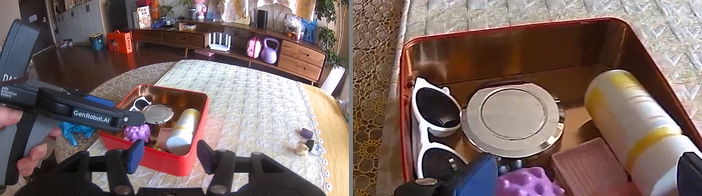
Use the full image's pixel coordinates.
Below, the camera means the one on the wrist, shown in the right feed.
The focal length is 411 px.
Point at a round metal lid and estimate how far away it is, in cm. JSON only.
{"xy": [513, 118], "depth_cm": 28.2}
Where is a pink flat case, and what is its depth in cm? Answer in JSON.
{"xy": [592, 173], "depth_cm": 27.6}
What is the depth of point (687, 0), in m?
0.49
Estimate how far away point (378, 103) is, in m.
0.32
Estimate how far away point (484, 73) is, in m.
0.33
